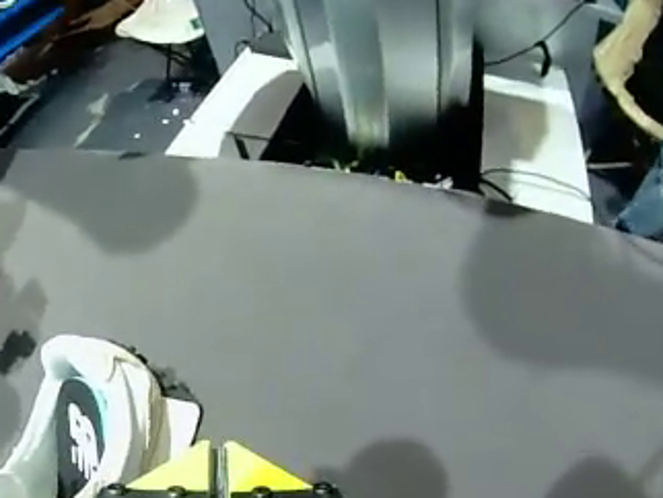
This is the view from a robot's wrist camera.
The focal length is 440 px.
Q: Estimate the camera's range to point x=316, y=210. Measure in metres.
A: 0.412
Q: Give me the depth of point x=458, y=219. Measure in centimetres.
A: 38.9
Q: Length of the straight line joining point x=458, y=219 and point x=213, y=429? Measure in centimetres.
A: 27.5
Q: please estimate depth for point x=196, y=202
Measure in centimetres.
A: 43.8
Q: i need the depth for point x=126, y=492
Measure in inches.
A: 2.9
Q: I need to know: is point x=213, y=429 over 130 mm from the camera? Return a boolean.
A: True
